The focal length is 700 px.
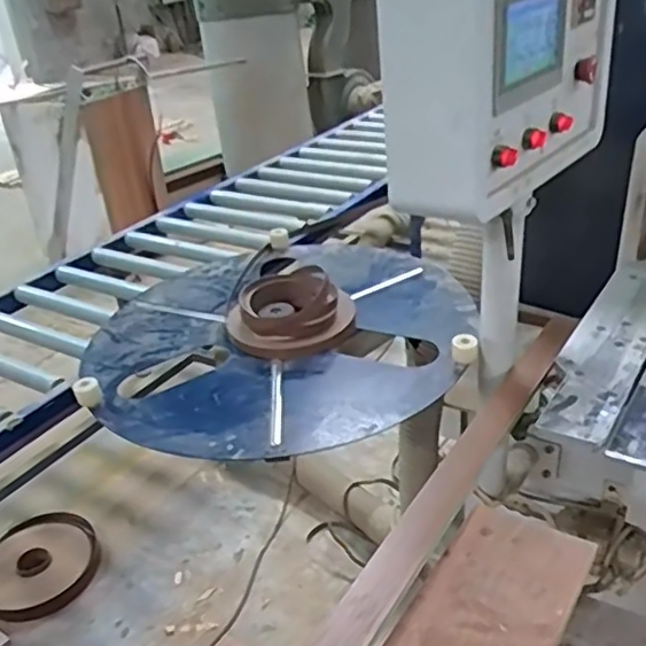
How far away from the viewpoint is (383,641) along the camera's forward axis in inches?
28.27

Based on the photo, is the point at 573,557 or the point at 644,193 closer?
the point at 573,557

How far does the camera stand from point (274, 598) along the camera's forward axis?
1.797 meters

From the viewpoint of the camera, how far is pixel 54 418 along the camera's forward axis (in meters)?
1.646

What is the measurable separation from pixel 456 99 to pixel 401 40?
0.092 m

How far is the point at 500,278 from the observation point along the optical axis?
111.3 cm

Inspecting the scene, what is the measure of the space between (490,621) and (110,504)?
1651 millimetres

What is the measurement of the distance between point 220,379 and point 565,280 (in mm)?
971

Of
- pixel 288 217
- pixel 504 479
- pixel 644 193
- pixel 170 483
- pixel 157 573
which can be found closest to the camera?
pixel 504 479

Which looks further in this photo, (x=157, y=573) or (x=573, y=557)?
(x=157, y=573)

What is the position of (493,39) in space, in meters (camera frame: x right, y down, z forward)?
(0.196, -0.321, 0.838)

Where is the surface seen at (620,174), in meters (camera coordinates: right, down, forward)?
(0.674, -0.331, 1.625)

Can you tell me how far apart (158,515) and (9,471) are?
1.517 ft

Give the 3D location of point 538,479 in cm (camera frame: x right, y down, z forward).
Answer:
(47.1, 34.2, 149.8)

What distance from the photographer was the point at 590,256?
5.672 feet

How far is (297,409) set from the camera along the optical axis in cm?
109.7

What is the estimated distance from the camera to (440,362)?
3.748ft

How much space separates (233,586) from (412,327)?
97.3cm

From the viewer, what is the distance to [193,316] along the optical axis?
1352 mm

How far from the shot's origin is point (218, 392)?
114.7cm

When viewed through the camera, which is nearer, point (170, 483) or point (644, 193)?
point (644, 193)

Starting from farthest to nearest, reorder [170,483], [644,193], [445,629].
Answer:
1. [170,483]
2. [644,193]
3. [445,629]

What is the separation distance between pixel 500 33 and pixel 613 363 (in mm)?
529
